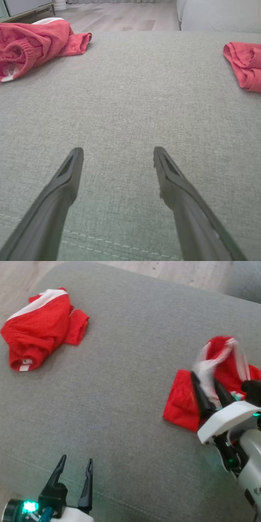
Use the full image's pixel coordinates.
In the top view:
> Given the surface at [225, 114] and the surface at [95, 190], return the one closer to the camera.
the surface at [95, 190]
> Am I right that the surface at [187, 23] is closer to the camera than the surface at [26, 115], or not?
no
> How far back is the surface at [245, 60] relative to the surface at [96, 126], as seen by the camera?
0.047 meters
